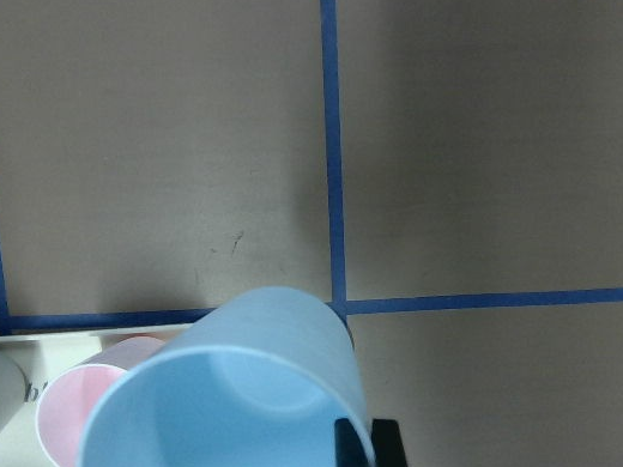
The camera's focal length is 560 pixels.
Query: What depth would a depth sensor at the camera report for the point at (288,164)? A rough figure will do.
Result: 0.38 m.
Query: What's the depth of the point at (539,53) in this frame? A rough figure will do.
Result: 0.36 m.
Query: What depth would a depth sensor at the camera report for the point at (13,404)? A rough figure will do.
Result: 0.38 m.
